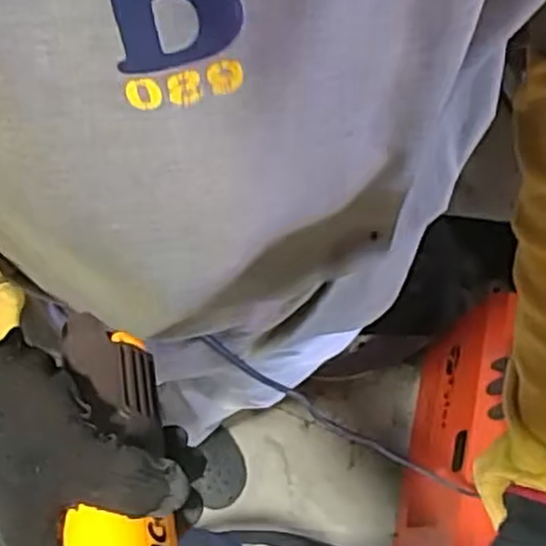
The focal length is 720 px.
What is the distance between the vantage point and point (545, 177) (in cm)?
36.6

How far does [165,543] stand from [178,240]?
145 millimetres

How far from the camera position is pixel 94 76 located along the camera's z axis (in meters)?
0.231

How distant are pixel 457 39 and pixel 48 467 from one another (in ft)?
0.773

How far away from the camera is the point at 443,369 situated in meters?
1.304

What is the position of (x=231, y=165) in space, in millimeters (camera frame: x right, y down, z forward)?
(-16, -37, 269)

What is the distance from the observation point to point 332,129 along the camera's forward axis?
10.77 inches

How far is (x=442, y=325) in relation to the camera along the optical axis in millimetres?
1416

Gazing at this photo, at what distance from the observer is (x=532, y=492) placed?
1.085 feet

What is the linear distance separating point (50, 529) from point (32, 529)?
0.034ft

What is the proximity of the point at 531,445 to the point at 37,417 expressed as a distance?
22.7 cm

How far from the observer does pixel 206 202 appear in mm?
283

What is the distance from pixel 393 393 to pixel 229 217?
1229 millimetres

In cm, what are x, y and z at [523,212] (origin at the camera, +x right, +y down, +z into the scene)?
(11.6, -2.5, 37.4)

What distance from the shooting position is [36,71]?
0.225m

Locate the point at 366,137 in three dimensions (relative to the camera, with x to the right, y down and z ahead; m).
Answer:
(0.033, -0.049, 0.291)

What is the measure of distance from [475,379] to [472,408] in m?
0.046

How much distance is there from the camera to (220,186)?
0.910ft
